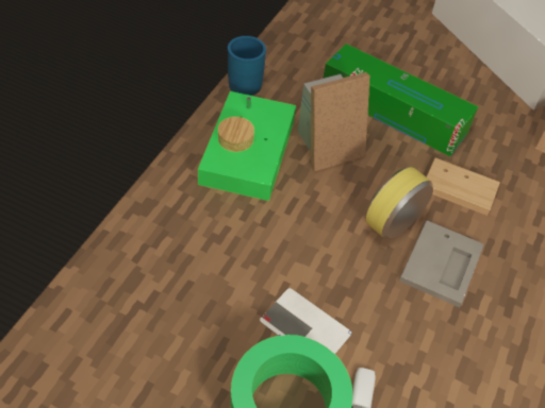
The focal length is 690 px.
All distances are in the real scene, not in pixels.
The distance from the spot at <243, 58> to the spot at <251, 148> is 132 mm.
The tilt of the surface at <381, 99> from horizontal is 90°.
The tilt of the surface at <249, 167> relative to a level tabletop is 0°.
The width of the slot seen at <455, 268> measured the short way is 23 mm.
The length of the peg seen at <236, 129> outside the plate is 16 mm.
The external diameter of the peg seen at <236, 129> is 45 mm.
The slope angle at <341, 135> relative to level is 75°.
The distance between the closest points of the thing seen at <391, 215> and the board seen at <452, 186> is 35 mm.
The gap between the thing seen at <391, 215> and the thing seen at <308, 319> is 114 mm.
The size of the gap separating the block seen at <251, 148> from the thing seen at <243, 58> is 25 mm.
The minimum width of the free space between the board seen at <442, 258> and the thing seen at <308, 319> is 90 mm.
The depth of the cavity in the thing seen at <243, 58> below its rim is 62 mm.
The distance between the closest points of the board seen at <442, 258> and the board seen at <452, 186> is 51 mm.
